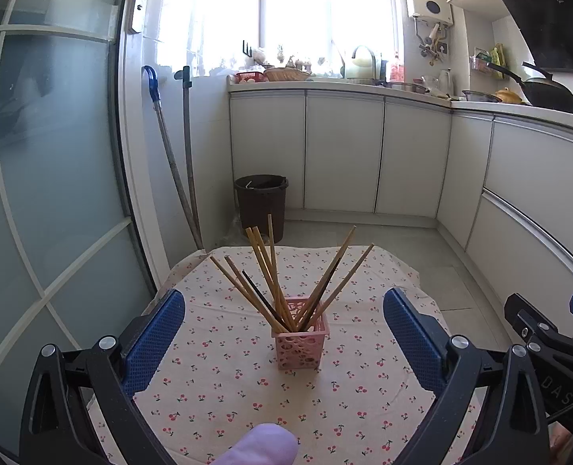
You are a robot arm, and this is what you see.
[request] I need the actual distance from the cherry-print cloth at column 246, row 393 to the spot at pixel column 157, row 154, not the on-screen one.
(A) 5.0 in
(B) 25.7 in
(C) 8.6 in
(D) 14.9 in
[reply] (B) 25.7 in
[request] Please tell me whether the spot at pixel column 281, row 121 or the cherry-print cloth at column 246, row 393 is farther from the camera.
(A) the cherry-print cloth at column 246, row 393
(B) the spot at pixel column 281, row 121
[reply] (B) the spot at pixel column 281, row 121
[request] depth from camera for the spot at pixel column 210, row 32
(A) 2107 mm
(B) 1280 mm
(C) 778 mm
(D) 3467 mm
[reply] (C) 778 mm
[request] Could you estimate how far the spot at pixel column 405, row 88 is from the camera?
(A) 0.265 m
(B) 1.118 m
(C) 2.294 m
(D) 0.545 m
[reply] (B) 1.118 m
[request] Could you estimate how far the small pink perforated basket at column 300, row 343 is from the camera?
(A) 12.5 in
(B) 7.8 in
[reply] (A) 12.5 in
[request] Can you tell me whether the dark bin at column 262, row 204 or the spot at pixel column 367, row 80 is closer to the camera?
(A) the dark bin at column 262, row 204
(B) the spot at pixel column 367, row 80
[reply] (A) the dark bin at column 262, row 204
